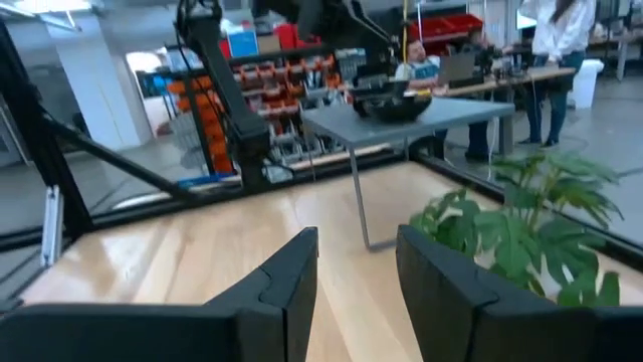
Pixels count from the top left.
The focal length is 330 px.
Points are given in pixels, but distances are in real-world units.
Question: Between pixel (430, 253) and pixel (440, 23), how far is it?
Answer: 4485 millimeters

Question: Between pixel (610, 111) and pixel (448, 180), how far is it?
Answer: 4576 millimeters

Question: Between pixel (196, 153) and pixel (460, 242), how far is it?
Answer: 2799 millimeters

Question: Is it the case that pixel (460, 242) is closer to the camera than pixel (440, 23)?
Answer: Yep

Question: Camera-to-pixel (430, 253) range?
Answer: 82 millimeters

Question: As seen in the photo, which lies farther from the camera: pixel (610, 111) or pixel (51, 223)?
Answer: Pixel (610, 111)

